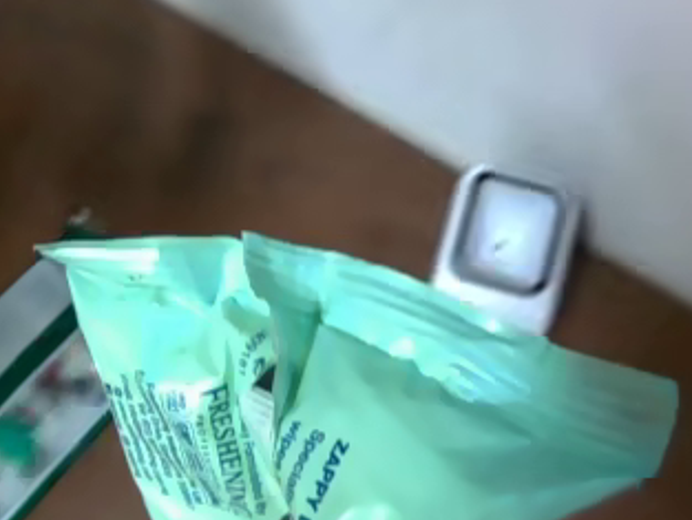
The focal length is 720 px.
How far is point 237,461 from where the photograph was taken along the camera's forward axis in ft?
0.343

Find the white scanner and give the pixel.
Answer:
(507, 244)

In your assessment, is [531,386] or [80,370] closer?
[531,386]

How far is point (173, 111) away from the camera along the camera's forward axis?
0.666 meters

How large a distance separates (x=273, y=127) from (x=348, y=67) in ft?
0.286

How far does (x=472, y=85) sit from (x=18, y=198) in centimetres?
38.7

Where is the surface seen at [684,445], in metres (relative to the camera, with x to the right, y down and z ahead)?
(0.256, 0.141, 0.532)

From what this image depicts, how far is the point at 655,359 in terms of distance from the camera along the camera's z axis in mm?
566

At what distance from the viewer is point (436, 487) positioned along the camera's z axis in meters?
0.075

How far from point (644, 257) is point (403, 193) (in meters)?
0.206

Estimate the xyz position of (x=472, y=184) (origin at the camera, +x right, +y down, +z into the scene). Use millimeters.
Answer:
(93, -54, 533)

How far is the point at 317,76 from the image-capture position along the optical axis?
26.35 inches

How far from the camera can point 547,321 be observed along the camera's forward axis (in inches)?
20.13

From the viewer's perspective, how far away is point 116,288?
0.109m

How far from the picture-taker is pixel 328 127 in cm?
66.4

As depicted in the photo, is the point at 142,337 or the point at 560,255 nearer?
the point at 142,337

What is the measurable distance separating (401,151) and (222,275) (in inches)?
22.21

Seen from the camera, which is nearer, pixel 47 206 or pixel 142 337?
pixel 142 337
